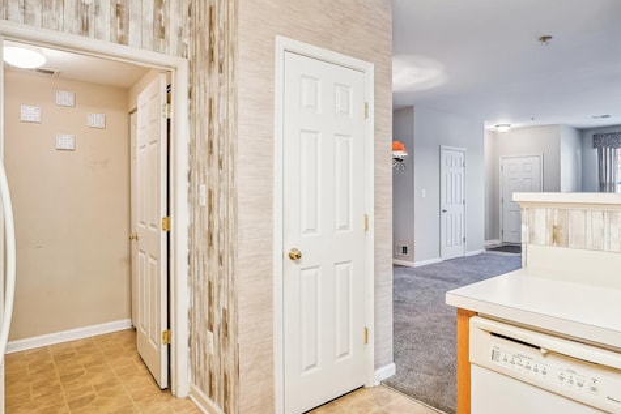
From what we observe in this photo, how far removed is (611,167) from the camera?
849 centimetres

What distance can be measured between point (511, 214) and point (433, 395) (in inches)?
304

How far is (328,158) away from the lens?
7.71 ft

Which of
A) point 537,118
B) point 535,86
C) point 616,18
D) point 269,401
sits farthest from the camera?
point 537,118

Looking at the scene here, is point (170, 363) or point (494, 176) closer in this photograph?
point (170, 363)

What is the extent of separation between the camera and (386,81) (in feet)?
8.80

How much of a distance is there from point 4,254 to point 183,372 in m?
1.19

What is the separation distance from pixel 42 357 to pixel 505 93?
623 centimetres

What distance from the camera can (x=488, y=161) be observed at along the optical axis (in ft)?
30.9

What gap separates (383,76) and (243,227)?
4.63ft

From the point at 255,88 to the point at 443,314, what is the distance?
119 inches

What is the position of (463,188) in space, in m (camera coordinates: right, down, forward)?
(2.94, -0.35, 7.43)

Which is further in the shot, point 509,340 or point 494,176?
point 494,176

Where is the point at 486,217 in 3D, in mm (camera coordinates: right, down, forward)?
(4250, 250, 9246)

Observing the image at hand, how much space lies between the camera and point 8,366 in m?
3.15

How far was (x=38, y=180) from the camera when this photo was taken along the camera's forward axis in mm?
3648

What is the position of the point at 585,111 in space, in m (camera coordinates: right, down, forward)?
(5.05, -1.76, 6.97)

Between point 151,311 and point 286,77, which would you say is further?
point 151,311

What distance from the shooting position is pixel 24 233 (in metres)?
3.59

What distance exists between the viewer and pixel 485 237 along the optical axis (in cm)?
909

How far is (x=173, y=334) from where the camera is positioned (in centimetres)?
258

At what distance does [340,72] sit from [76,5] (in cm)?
138

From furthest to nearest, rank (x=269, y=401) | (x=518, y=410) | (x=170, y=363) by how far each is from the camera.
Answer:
1. (x=170, y=363)
2. (x=269, y=401)
3. (x=518, y=410)
